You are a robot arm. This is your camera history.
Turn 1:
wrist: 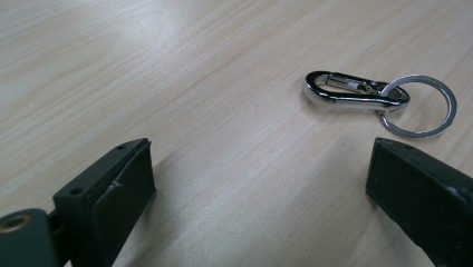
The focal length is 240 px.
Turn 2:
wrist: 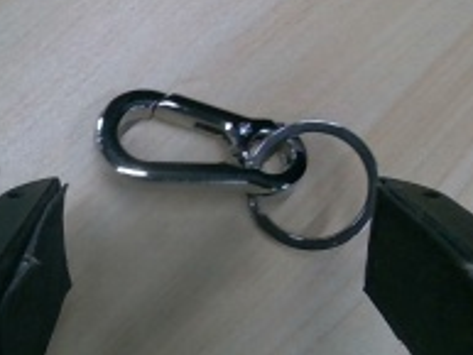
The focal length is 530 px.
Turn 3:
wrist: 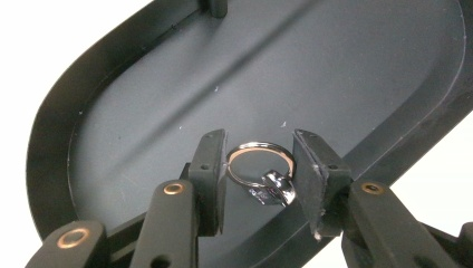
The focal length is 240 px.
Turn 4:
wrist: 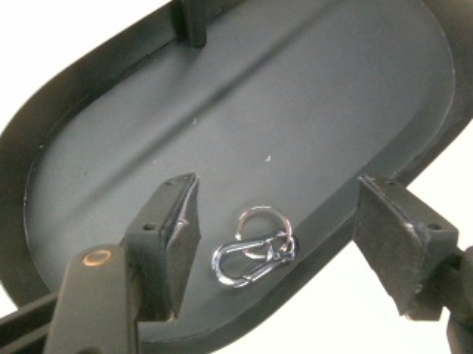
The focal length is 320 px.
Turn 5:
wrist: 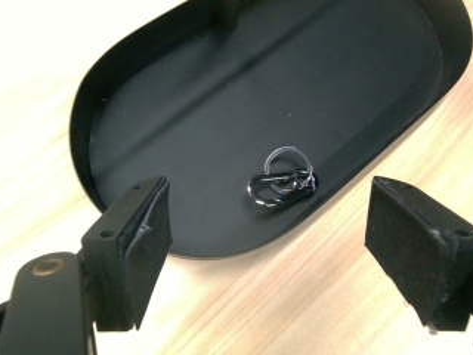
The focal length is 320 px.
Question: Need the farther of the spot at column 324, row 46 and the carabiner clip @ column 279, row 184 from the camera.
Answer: The spot at column 324, row 46

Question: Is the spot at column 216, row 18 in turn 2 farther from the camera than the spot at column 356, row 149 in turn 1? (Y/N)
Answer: Y

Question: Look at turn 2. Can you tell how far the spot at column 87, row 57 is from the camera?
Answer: 123 millimetres

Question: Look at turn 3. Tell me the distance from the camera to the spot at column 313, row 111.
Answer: 158 millimetres

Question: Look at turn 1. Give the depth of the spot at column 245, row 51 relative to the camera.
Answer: 135 millimetres

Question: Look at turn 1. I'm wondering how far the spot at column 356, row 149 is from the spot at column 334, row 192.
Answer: 23 millimetres

